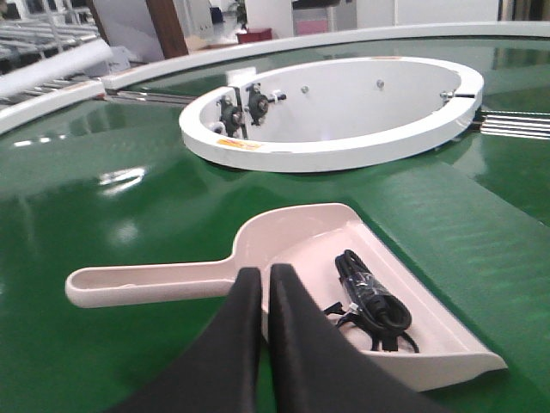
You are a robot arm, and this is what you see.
lateral correction for the dustpan @ (x=304, y=236) = right
depth to the dustpan @ (x=304, y=236) = 46.6 cm
